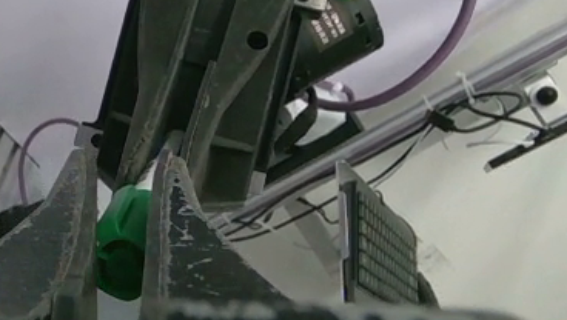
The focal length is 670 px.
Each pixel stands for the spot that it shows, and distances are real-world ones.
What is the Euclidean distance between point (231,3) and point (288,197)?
roughly 67.8 centimeters
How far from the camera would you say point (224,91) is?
About 22.0 centimeters from the camera.
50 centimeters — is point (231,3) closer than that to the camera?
Yes.
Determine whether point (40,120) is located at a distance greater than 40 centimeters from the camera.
Yes.
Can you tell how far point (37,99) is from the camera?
Depth: 85.4 centimeters.
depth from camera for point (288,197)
About 93.4 centimeters from the camera.
